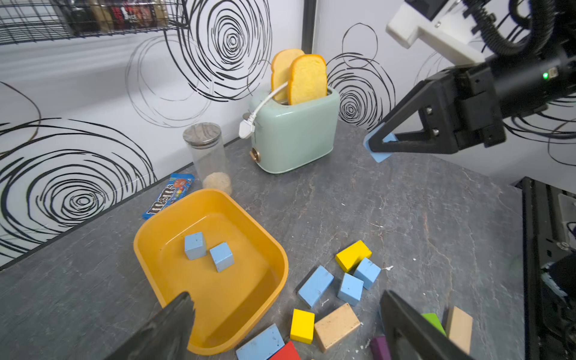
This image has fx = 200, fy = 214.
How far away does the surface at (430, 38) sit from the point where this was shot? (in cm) 18.8 cm
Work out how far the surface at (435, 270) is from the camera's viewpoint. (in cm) 36.2 cm
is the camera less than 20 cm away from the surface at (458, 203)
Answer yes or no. No
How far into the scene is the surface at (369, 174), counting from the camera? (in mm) 539 mm
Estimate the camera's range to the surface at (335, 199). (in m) 0.477 m
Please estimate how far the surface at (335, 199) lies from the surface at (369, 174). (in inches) 5.3 in
